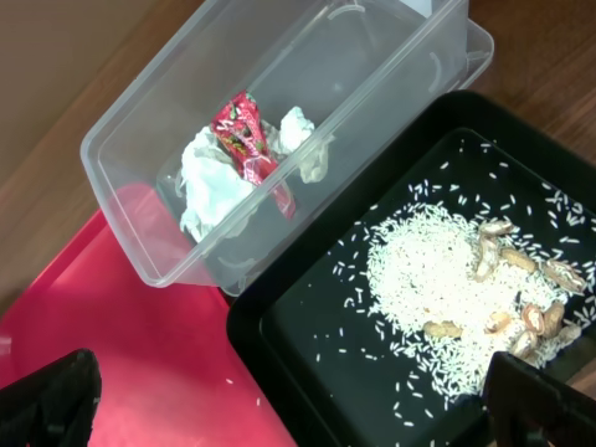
(1) Estimate the left/right move needed to align the gripper with the wrapper located at [245, 137]. Use metres. Reply in plain English.
Solution: Something like 0.05 meters left.
(2) L/R offset to the napkin located at [209, 186] from the tips in metres? Reply in plain English.
Solution: 0.08 meters left to line up with the napkin located at [209, 186].
(3) How far do I shift left or right to line up with the tub located at [148, 174] in metres? Reply in plain English.
Solution: 0.16 meters left, roughly.
(4) Project the fingertip-to-wrapper located at [245, 137] vector onto the approach axis: how long is it in metres? Reply in plain English.
Solution: 0.30 meters more.
(5) I want to know how far the napkin located at [209, 186] is from the camera. Use metres. Reply in plain English.
Solution: Roughly 0.36 meters.
(6) Would moving the gripper 0.45 meters in its pointing direction leave it still before the tub located at [148, 174]?
Solution: No.
(7) On which side, left or right, of the fingers is the black tray located at [309, 325]? Reply in plain English.
Solution: It's right for the black tray located at [309, 325].
